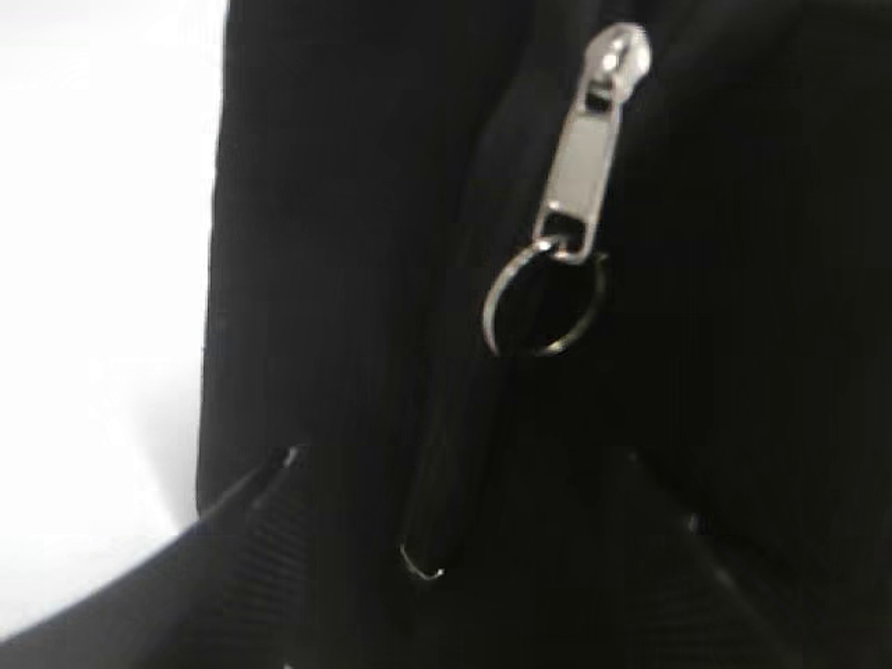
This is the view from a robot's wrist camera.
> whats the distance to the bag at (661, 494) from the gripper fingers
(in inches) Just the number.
1.4
